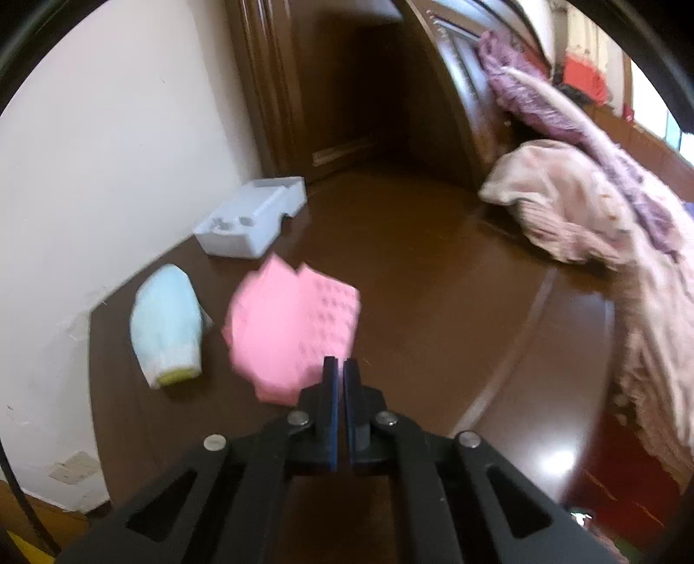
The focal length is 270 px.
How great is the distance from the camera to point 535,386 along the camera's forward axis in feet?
0.389

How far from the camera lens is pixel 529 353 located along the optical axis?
0.438 feet

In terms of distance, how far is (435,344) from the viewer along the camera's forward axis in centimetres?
15.1

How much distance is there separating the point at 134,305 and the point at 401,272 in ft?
0.860

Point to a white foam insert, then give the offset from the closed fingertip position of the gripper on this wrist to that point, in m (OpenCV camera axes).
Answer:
(252, 217), offset (-0.077, -0.107, 0.098)

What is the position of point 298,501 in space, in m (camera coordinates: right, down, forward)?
(-0.018, 0.100, 0.100)

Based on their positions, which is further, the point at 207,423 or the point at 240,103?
the point at 240,103

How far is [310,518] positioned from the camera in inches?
3.67

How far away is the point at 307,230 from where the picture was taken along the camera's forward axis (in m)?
0.256

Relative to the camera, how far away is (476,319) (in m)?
0.159

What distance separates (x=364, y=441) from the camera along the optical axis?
0.070 m

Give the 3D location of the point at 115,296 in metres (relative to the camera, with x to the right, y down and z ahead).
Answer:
(-0.262, 0.001, 0.234)

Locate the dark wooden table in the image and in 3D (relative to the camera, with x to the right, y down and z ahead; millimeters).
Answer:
[434, 282], at (72, -10, 186)

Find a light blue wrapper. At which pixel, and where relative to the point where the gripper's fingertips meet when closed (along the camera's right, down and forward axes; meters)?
[167,326], offset (-0.118, -0.014, 0.028)

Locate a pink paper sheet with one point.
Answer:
(295, 326)

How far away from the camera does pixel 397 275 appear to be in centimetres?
19.6

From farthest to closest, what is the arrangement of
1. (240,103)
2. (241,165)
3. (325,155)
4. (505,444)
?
(325,155), (241,165), (240,103), (505,444)

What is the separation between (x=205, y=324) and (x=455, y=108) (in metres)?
0.342

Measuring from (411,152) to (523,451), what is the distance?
0.352 meters

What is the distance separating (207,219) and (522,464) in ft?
1.060

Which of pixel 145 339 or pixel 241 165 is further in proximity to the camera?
pixel 241 165
